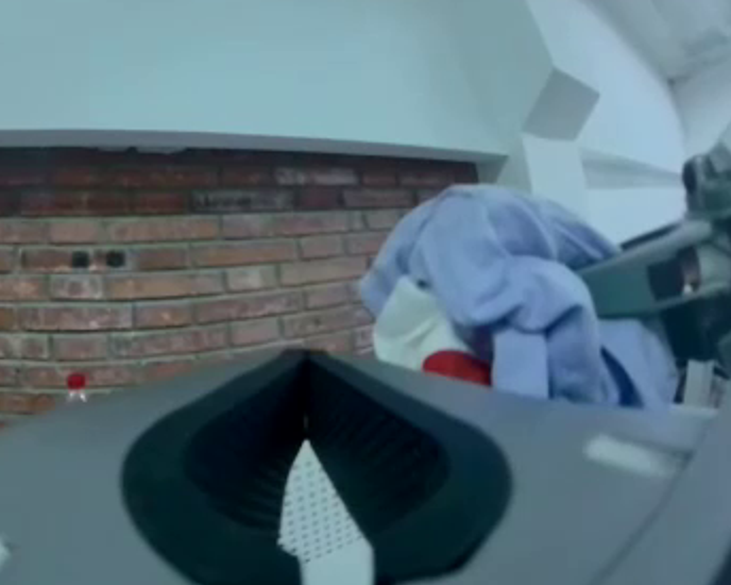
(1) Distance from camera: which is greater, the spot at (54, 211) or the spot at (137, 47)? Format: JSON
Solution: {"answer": "spot at (54, 211)"}
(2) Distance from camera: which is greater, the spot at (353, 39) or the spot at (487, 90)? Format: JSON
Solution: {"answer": "spot at (487, 90)"}
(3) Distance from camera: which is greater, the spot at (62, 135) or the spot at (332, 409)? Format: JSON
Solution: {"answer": "spot at (62, 135)"}
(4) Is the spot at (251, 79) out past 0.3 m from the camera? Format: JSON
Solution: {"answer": true}
